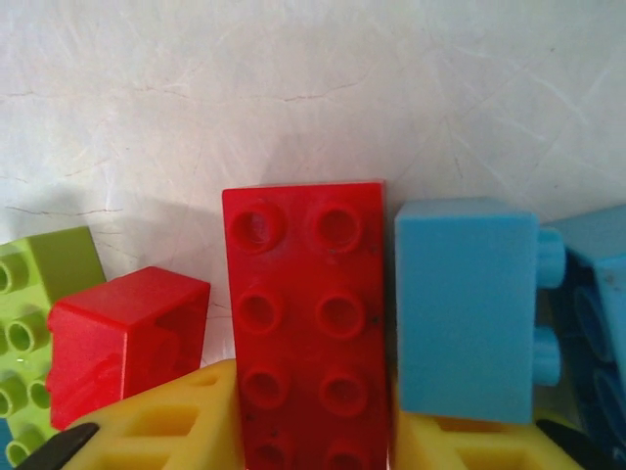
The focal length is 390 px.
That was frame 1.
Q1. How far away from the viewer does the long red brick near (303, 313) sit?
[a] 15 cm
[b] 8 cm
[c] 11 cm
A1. [b]

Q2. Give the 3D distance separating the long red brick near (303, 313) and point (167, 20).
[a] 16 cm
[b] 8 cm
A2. [b]

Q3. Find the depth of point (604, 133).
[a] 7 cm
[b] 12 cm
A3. [a]

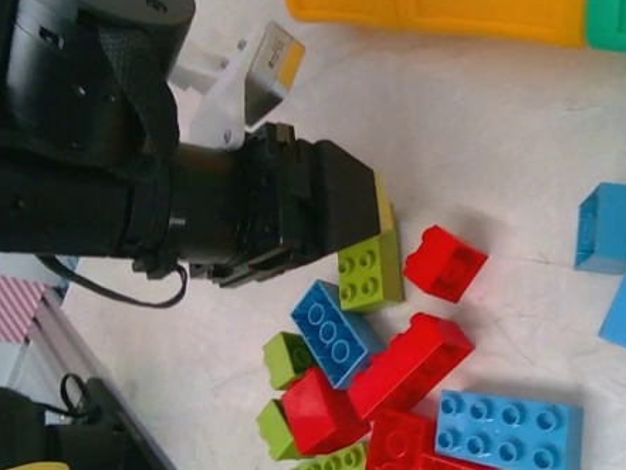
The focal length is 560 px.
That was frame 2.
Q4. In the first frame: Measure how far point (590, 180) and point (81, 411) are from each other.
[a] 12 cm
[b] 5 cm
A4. [a]

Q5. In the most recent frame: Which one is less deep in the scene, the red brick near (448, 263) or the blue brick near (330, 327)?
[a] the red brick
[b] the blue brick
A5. [a]

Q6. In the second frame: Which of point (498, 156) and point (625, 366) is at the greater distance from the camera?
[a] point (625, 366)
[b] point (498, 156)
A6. [b]

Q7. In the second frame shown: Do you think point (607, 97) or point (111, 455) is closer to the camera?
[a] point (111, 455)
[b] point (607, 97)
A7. [b]

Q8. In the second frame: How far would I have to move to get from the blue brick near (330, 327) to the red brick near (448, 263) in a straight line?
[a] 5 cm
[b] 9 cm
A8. [b]

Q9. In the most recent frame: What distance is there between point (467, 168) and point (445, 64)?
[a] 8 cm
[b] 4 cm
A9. [a]

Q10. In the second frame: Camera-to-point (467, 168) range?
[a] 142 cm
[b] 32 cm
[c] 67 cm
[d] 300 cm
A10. [b]

